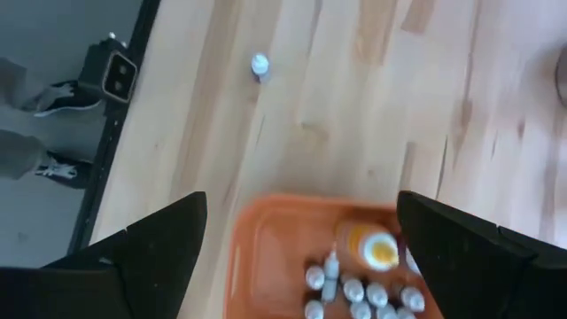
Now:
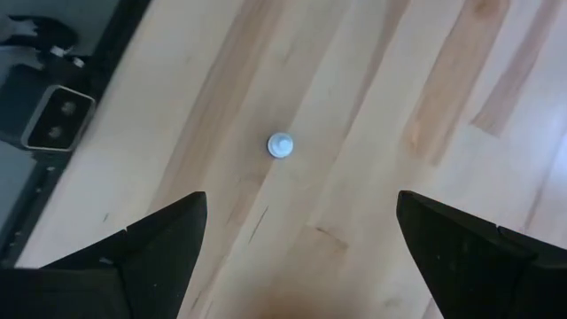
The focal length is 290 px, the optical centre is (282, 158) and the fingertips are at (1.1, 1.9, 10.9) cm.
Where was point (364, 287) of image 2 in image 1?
[349, 163]
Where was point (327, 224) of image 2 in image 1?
[310, 121]
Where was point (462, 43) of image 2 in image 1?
out of view
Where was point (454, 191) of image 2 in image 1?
[401, 81]
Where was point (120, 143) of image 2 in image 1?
[157, 94]
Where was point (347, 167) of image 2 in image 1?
[315, 77]
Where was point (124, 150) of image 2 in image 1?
[161, 98]
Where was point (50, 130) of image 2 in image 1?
[115, 83]
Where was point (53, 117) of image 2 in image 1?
[115, 74]
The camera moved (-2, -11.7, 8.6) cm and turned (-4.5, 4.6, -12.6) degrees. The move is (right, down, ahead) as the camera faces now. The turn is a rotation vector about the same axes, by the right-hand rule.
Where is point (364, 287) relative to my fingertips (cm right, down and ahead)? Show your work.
In image 1: (349, 163)
Lens distortion: small
Corrected for the turn = (349, 163) rotated by (4.5, -4.6, 12.6) degrees = (325, 152)
Parallax in y = 152 - 287 = -135 px
Pixels from centre = 152 - 158 = -6 px
Depth = (focal length × move down - pixels from centre × move ahead) / parallax = (290 × (-11.7) - (-6) × 8.6) / (-135) = (-3393 - (-51.6)) / (-135) = -3341.4 / (-135) = 24.8 cm
Right of the camera ≈ 7.1 cm
Down from the camera ≈ 11.1 cm
Offset = (right, down, depth) - fingertips = (7.1, 11.1, 24.8) - (1.1, 1.9, 10.9) = (6.0, 9.2, 13.9) cm
Between the fingers? no
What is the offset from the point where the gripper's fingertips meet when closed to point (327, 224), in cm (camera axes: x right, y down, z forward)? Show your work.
In image 1: (310, 121)
Lens distortion: small
Corrected for the turn = (310, 121) rotated by (4.5, -4.6, 12.6) degrees = (297, 103)
Parallax in y = 103 - 224 = -121 px
Pixels from centre = 103 - 158 = -55 px
Depth = (focal length × move down - pixels from centre × move ahead) / parallax = (290 × (-11.7) - (-55) × 8.6) / (-121) = (-3393 - (-473)) / (-121) = -2920 / (-121) = 24.1 cm
Right of the camera = (x - centre x) × depth / focal length = (327 - 282) × 24.1 / 290 = 3.7 cm
Down from the camera = (y - centre y) × depth / focal length = (224 - 158) × 24.1 / 290 = 5.5 cm
Offset = (right, down, depth) - fingertips = (3.7, 5.5, 24.1) - (1.1, 1.9, 10.9) = (2.6, 3.6, 13.2) cm
Between the fingers? no
